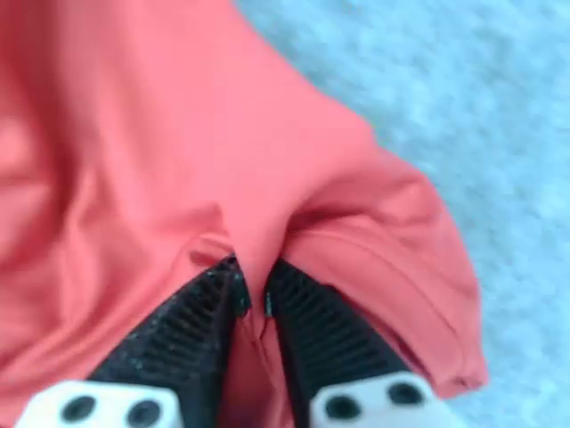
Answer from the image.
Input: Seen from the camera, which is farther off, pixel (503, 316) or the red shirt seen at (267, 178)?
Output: pixel (503, 316)
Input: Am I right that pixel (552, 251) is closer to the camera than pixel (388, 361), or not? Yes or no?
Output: No
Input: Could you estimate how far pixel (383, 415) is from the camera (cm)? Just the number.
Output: 7.4
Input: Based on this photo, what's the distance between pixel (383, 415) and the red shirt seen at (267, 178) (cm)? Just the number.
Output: 7.0
